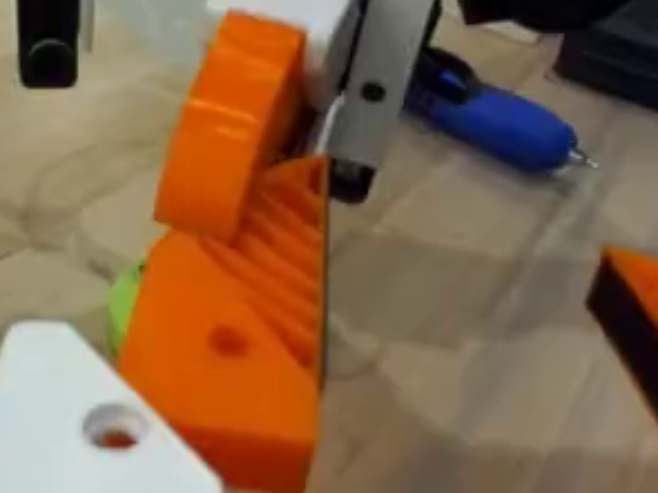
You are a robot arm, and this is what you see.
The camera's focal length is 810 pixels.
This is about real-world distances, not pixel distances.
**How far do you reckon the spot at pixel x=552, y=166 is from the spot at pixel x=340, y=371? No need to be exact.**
Around 26 cm

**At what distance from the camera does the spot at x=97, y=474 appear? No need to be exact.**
Around 7 cm

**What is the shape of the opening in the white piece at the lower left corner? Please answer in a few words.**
A round hole.

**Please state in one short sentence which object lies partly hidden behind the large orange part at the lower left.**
A bright green object lies partly hidden behind the large orange part.

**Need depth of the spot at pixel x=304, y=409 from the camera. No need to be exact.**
Around 10 cm

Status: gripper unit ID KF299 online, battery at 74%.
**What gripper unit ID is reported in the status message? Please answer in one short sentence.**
The reported gripper unit ID is KF299.

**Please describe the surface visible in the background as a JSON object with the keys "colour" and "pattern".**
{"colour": "beige-brown", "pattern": "tile-like, with lines"}

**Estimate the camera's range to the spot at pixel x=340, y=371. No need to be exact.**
Around 40 cm

